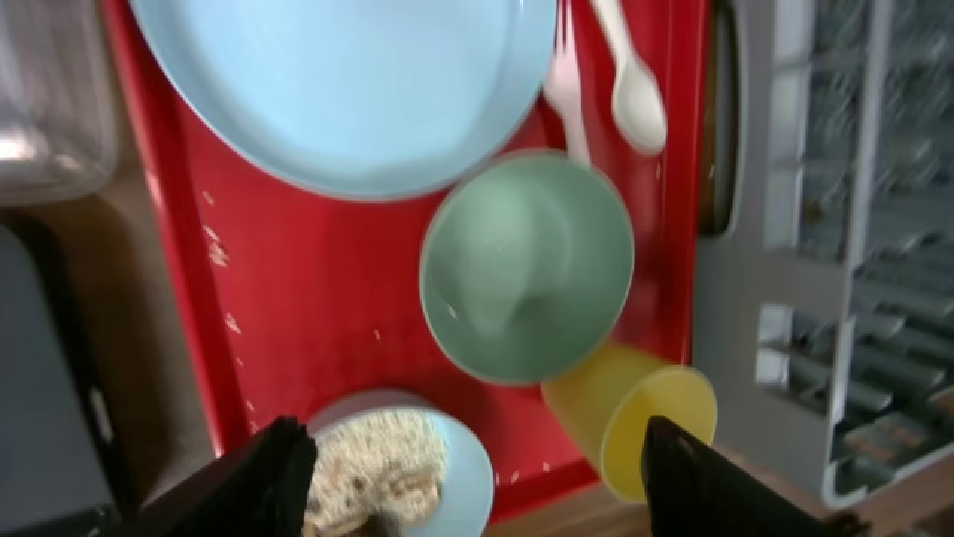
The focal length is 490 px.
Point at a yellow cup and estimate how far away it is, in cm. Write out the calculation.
Location: (628, 387)
Opposite edges: (582, 450), (692, 370)
Span in the image = sqrt((692 - 582)^2 + (450 - 370)^2) = 136 px
Physical span: about 7.1 cm
Distance from the camera = focal length * physical span / span in the image = 490 * 7.1 / 136 = 25.6 cm
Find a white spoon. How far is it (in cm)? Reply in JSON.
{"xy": [637, 99], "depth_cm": 28.5}
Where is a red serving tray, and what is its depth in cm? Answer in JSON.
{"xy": [313, 288], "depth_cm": 25.2}
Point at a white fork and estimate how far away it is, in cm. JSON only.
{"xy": [561, 87], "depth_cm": 26.9}
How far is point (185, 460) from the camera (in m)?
0.249
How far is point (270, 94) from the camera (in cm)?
22.2
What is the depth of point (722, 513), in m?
0.065
